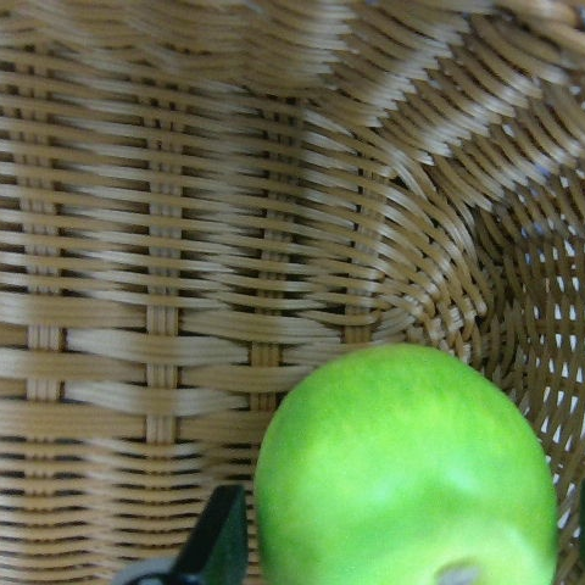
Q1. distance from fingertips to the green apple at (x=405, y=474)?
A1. It measures 3.6cm.

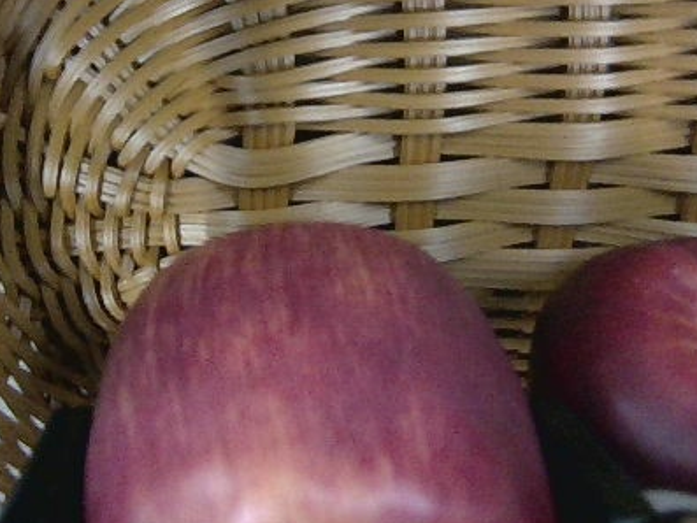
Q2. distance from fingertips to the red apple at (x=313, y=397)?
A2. It measures 4.8cm.

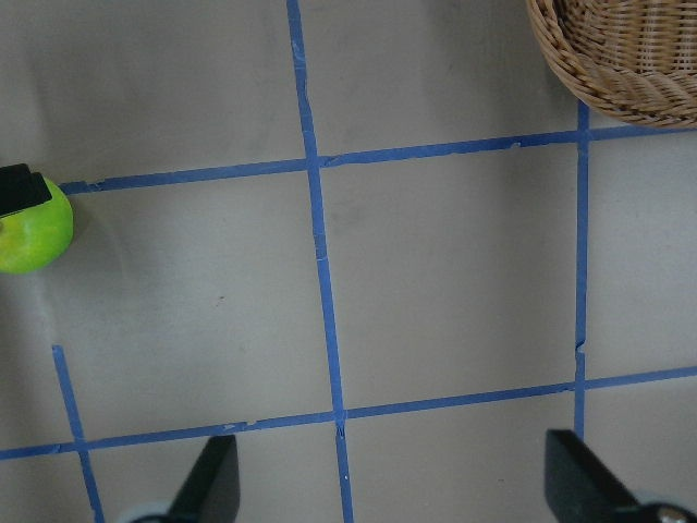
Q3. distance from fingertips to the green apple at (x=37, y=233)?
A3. It measures 33.4cm.

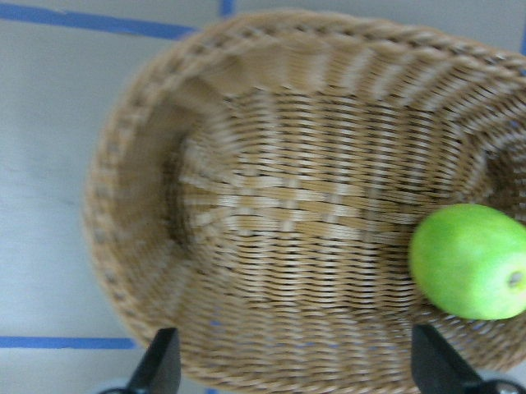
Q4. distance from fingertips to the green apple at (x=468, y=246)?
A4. It measures 14.9cm.

